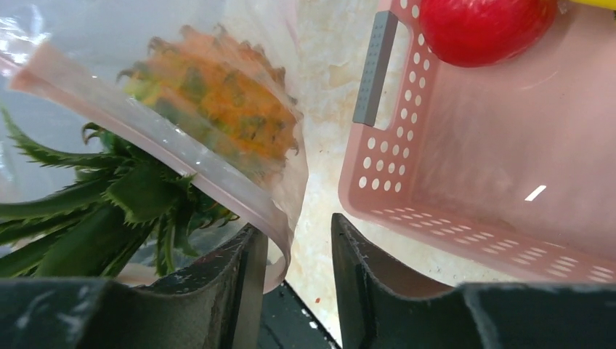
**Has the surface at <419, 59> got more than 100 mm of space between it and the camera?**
Yes

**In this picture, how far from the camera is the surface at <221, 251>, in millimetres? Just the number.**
96

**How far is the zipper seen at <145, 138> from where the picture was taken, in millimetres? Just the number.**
96

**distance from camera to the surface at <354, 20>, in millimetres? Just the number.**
343

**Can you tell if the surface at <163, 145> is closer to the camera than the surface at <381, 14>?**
Yes

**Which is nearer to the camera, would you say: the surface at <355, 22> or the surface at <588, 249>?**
surface at <588, 249>

